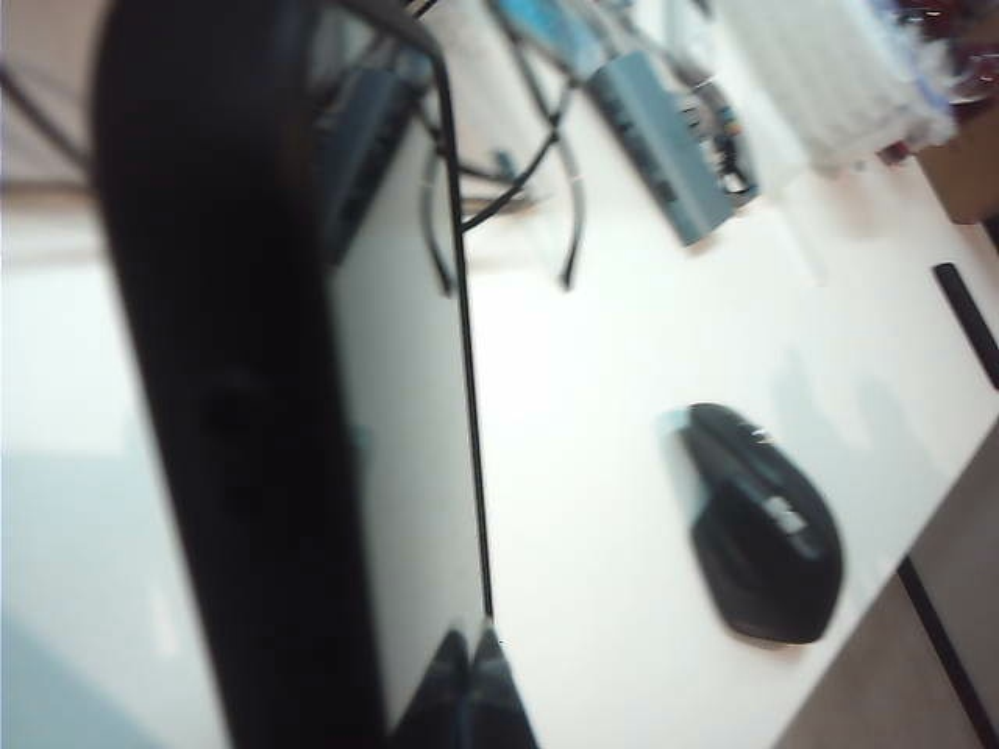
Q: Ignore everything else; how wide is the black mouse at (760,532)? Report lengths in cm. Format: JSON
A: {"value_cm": 6.4}
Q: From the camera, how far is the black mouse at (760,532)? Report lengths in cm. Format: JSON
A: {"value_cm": 31.8}
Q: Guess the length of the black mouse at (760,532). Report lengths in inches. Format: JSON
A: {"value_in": 3.9}
